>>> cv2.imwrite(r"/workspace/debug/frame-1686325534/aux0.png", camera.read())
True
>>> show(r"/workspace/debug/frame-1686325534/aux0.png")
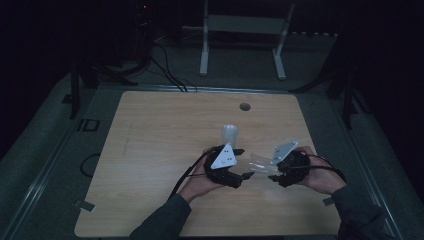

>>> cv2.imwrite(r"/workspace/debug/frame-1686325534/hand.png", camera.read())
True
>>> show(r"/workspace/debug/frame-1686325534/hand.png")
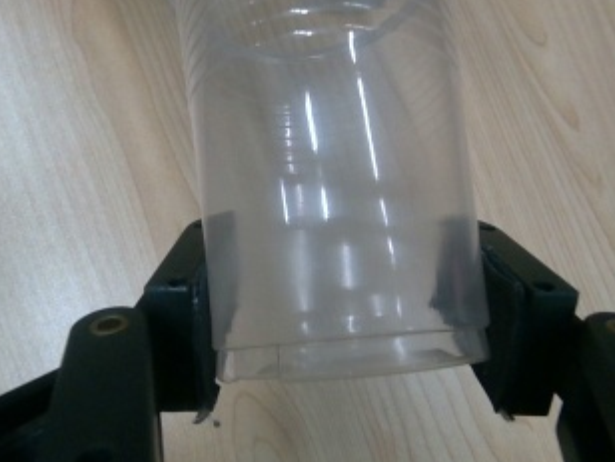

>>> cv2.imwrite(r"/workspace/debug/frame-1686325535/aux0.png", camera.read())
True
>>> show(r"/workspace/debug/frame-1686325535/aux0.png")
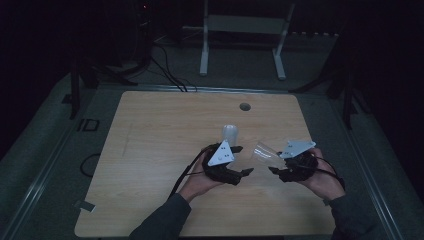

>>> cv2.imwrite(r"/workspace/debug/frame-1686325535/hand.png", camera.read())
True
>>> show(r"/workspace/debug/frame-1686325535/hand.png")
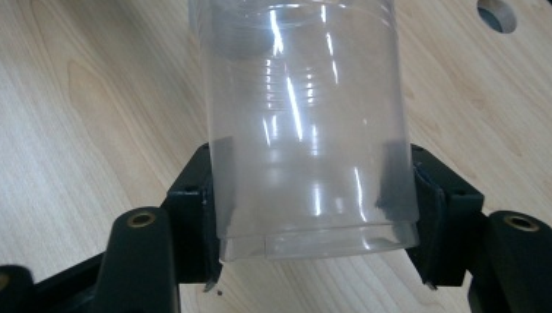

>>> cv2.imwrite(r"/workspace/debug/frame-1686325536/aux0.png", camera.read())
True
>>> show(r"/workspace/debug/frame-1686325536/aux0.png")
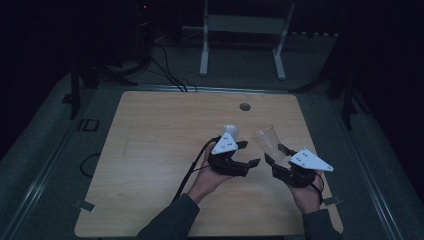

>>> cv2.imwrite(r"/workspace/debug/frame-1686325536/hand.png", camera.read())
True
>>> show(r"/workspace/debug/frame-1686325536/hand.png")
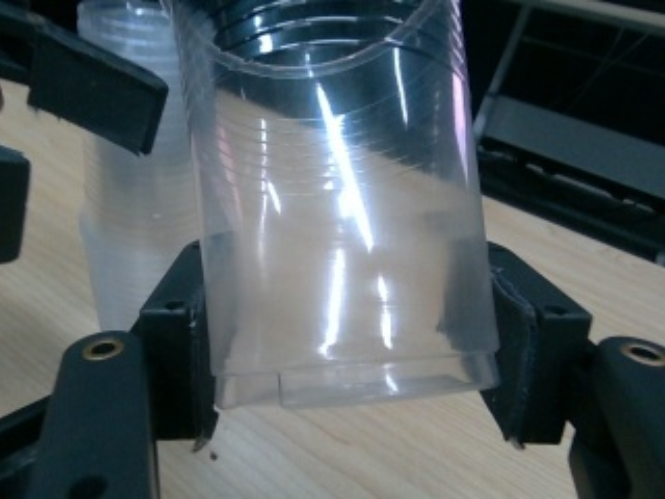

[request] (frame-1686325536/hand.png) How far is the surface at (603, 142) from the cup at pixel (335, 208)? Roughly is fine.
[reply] About 175 cm.
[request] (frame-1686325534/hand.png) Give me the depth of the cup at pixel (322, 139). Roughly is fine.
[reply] 7 cm or so.
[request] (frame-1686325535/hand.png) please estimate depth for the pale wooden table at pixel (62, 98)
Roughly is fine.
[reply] Around 21 cm.
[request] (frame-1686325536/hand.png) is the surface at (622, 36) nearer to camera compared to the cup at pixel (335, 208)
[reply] No
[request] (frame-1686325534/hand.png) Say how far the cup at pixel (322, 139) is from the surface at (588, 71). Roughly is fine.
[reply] About 25 cm, straight-line.
